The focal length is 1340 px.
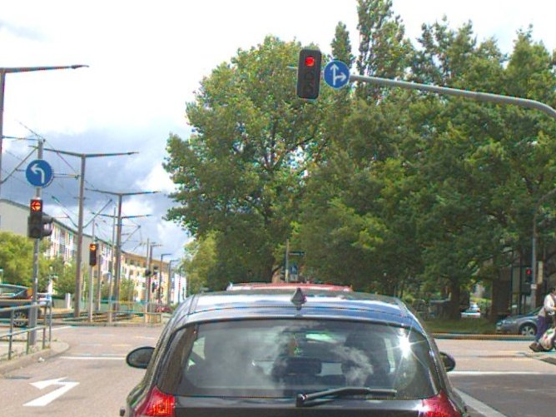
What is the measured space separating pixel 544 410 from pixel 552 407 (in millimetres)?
544

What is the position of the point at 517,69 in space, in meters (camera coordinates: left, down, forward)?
(-10.89, -6.02, 61.13)

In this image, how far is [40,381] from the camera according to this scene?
19.8 meters

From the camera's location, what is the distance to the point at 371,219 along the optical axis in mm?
64236

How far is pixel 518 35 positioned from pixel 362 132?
32.3ft

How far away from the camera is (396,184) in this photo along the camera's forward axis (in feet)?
217

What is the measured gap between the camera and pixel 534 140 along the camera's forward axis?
64239 mm

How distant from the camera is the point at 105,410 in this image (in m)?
15.6

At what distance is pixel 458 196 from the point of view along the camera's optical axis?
5702 centimetres

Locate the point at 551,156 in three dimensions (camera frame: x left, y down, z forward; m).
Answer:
(-11.41, -2.07, 55.84)

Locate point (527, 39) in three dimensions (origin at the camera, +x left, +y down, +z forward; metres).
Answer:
(-13.31, -8.58, 71.80)

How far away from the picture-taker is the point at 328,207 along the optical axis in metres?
74.6

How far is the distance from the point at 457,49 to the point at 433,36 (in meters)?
2.94

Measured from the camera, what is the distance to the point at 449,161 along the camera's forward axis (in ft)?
193

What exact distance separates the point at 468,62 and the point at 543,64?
35.4 ft

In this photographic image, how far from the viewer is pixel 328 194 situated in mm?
75298

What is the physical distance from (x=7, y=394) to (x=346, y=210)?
48233 millimetres
